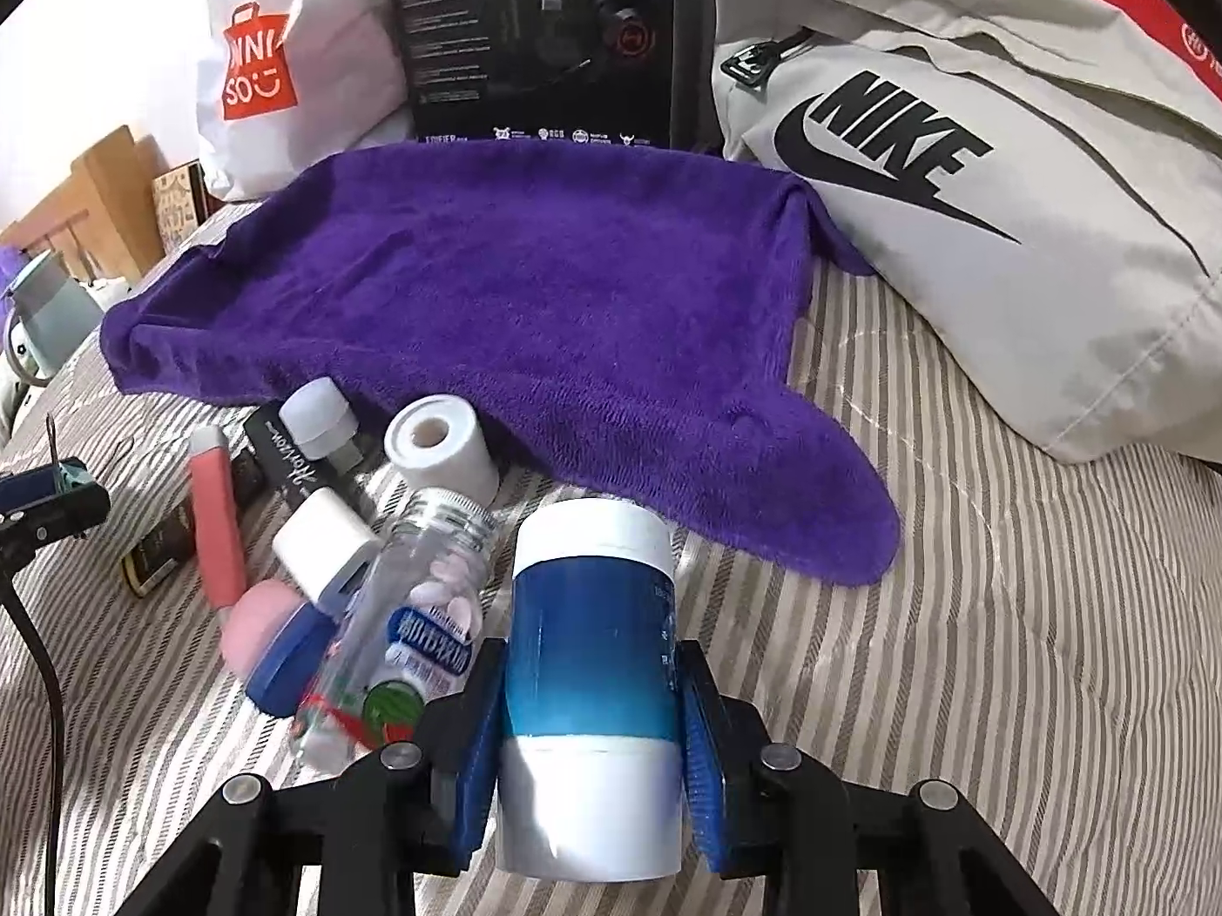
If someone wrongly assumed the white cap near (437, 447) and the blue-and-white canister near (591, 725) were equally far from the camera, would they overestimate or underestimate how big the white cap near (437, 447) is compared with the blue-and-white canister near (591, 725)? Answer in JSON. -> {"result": "underestimate"}
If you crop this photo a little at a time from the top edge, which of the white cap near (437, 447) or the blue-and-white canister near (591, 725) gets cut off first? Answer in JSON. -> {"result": "the white cap"}
